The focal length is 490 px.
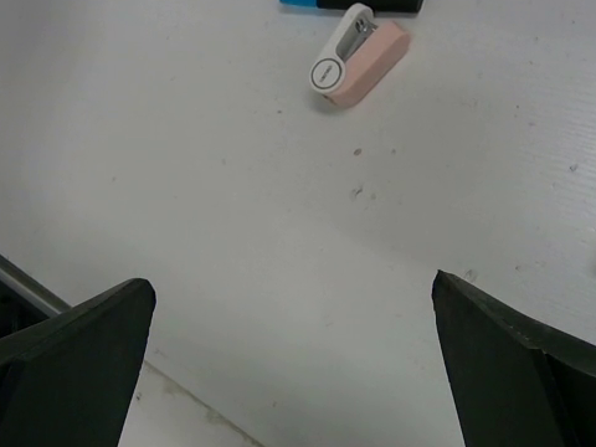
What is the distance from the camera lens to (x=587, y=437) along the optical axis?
6.6cm

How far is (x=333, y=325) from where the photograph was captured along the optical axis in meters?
0.318

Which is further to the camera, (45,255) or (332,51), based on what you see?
(45,255)

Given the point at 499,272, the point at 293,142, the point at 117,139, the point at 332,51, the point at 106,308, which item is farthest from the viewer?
the point at 117,139

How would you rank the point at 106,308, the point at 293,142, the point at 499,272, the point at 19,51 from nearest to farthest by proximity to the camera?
the point at 106,308 < the point at 499,272 < the point at 293,142 < the point at 19,51

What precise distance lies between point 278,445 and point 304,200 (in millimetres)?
164

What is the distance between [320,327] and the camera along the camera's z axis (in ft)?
1.054

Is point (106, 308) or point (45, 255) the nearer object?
point (106, 308)

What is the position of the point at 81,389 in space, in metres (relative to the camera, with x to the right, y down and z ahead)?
(-0.046, 0.035, 0.104)

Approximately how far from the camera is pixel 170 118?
40.3 cm

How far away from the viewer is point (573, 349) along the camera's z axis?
85 millimetres

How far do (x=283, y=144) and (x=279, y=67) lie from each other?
0.060 m

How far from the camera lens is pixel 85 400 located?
0.347ft

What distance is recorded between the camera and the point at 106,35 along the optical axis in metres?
0.452

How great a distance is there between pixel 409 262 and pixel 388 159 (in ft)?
0.224

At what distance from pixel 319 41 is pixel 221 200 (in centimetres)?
13.6

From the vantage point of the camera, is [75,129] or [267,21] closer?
[267,21]

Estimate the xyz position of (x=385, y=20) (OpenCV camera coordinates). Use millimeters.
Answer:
(60, -138, 331)

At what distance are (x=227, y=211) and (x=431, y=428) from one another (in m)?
0.201

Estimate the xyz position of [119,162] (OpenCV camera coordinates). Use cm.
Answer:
(-15.2, -5.3, 42.2)

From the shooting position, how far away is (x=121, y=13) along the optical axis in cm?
44.8

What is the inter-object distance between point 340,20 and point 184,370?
269 mm

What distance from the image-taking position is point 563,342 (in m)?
0.089
